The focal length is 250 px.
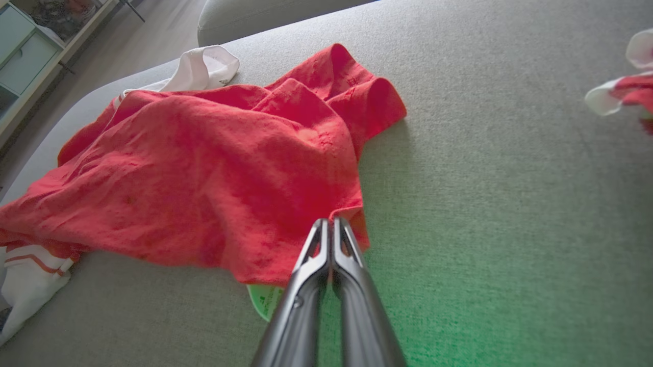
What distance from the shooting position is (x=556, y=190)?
115mm

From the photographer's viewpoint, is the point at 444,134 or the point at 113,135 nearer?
the point at 444,134

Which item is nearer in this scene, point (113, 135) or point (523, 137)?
point (523, 137)

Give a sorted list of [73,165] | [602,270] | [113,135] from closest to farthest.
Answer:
[602,270] → [113,135] → [73,165]

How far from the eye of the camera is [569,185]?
114 mm

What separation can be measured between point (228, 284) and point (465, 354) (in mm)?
132

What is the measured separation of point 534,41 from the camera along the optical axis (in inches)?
6.00

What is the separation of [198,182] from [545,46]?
227 mm

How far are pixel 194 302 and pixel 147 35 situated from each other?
6.929ft

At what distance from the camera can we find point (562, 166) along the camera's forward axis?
0.118 m

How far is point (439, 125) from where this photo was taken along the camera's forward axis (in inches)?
5.87

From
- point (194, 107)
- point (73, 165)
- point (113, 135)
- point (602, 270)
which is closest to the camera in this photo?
point (602, 270)

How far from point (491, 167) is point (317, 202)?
0.302 feet

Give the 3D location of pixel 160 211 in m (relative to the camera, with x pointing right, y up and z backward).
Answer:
(-0.103, -0.004, -0.155)

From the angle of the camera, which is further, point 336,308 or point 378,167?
point 378,167

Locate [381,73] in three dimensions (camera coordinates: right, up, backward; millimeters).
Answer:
(40, 96, -183)

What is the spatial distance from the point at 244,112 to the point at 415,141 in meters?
0.101

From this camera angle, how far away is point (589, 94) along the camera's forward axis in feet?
0.407

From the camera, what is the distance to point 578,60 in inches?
5.41

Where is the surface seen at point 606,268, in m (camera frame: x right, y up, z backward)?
(0.116, -0.026, -0.099)

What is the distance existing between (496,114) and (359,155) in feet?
0.261

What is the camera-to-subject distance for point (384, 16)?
0.707ft

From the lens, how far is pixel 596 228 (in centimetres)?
10.5
